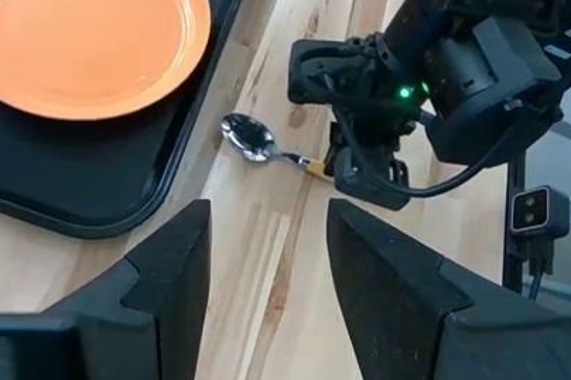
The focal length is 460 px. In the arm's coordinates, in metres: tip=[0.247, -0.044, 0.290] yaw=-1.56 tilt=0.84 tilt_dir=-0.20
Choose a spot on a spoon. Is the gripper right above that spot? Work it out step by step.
Spoon: pixel (248, 136)
Where the gripper would land: (163, 329)
Error right in the image ≈ 0.072 m
Error up in the image ≈ 0.183 m
Image right, in the arm's axes = (cos(yaw), sin(yaw)) = (cos(-1.56), sin(-1.56)) = (0.011, -1.000)
Image up, in the arm's axes = (-sin(yaw), cos(yaw)) = (1.000, 0.011)
Move = error right * image right + error up * image up = 0.072 * (0.011, -1.000) + 0.183 * (1.000, 0.011) = (0.184, -0.070) m
Target = tip + move = (0.247, -0.044) + (0.184, -0.070) = (0.431, -0.114) m
Length of the move = sqrt(0.184^2 + (-0.070)^2) = 0.197 m
Lined up (within 0.02 m)? 0.197 >= 0.02, so no
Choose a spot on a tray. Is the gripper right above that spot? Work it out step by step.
Tray: pixel (75, 175)
Where the gripper would land: (163, 329)
Error right in the image ≈ -0.089 m
Error up in the image ≈ 0.127 m
Image right, in the arm's axes = (cos(yaw), sin(yaw)) = (cos(-1.56), sin(-1.56)) = (0.011, -1.000)
Image up, in the arm's axes = (-sin(yaw), cos(yaw)) = (1.000, 0.011)
Move = error right * image right + error up * image up = -0.089 * (0.011, -1.000) + 0.127 * (1.000, 0.011) = (0.126, 0.090) m
Target = tip + move = (0.247, -0.044) + (0.126, 0.090) = (0.373, 0.046) m
Length of the move = sqrt(0.126^2 + 0.090^2) = 0.155 m
Lined up (within 0.02 m)? 0.155 >= 0.02, so no
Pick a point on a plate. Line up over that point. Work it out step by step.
Plate: pixel (75, 13)
Where the gripper would land: (163, 329)
Error right in the image ≈ -0.114 m
Error up in the image ≈ 0.302 m
Image right, in the arm's axes = (cos(yaw), sin(yaw)) = (cos(-1.56), sin(-1.56)) = (0.011, -1.000)
Image up, in the arm's axes = (-sin(yaw), cos(yaw)) = (1.000, 0.011)
Move = error right * image right + error up * image up = -0.114 * (0.011, -1.000) + 0.302 * (1.000, 0.011) = (0.301, 0.117) m
Target = tip + move = (0.247, -0.044) + (0.301, 0.117) = (0.548, 0.073) m
Length of the move = sqrt(0.301^2 + 0.117^2) = 0.323 m
Lined up before the move (within 0.02 m)? 0.323 >= 0.02, so no
